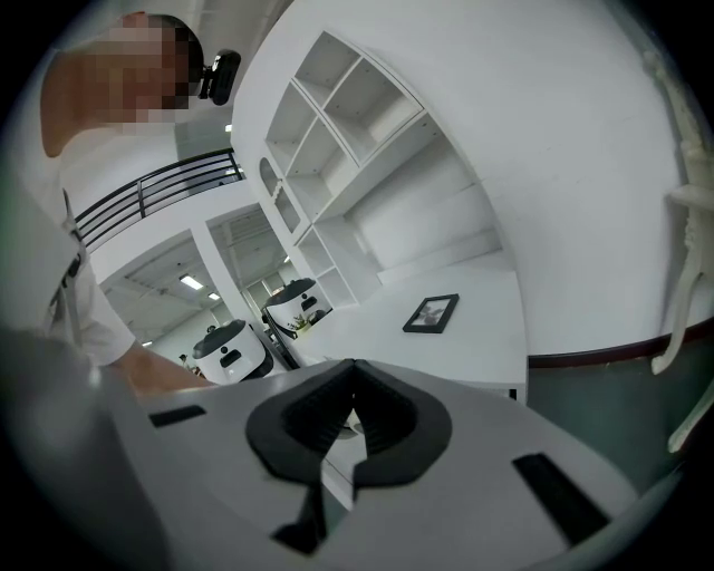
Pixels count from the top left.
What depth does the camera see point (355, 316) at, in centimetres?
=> 79.0 cm.
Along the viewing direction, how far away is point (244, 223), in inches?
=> 99.3 in.
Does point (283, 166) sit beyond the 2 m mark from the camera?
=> No.
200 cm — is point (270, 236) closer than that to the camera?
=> No.
